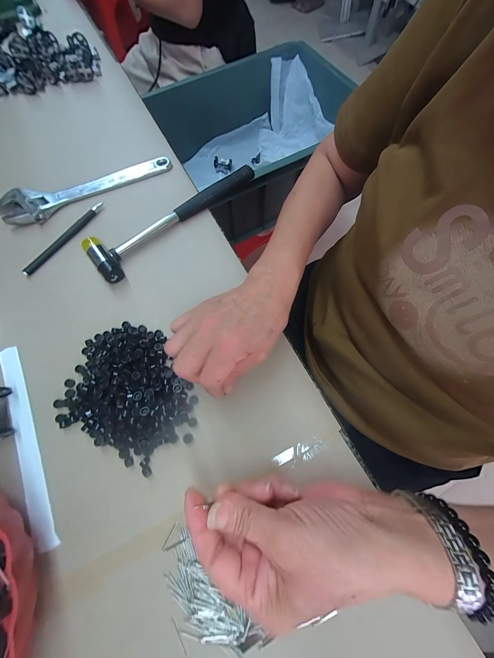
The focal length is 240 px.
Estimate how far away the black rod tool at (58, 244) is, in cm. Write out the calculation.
Edge pixels: (24, 275), (103, 203)
True size across the view ≈ 14.1 cm
Size in the image = sqrt((103 - 24)^2 + (275 - 203)^2) = 107 px
Distance from the camera = focal length * true size / size in the image = 240 * 14.1 / 107 = 31.6 cm
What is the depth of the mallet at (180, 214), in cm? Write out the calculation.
Edge pixels: (85, 253), (254, 175)
True size across the view ≈ 24.9 cm
Size in the image = sqrt((254 - 85)^2 + (253 - 175)^2) = 186 px
Distance from the camera = focal length * true size / size in the image = 240 * 24.9 / 186 = 32.1 cm
